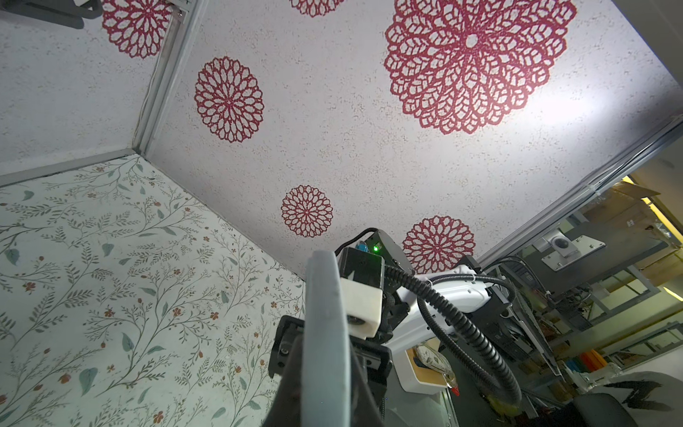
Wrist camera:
Range to the spot at pixel x=210, y=227? (in inches)
27.4
How far back from the lens is the spot at pixel x=370, y=267? (in inches)
6.4
Report the depth value at the spot at pixel x=204, y=380. (in inches)
17.3
